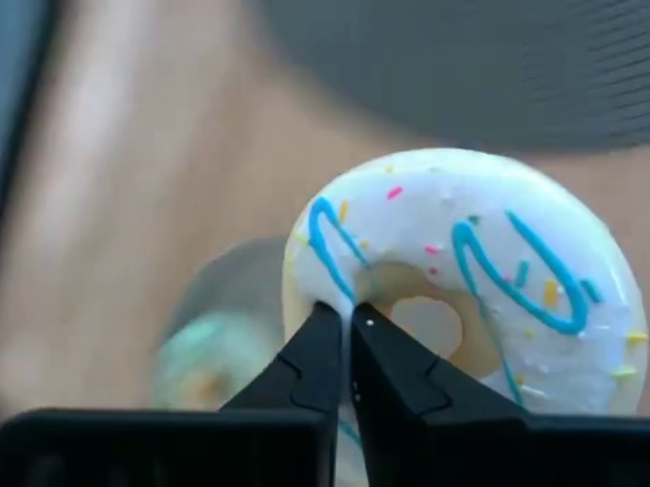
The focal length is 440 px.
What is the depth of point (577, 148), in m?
0.200
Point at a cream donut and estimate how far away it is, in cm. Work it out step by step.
Position in the image: (442, 223)
Endpoints: (299, 218), (645, 321)
Apparent size = sqrt((645 - 299)^2 + (321 - 218)^2) = 361 px
Actual size ≈ 8.0 cm
Depth = focal length * actual size / apparent size = 440 * 8.0 / 361 = 9.8 cm
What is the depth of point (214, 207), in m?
0.303
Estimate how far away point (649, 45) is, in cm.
18.6
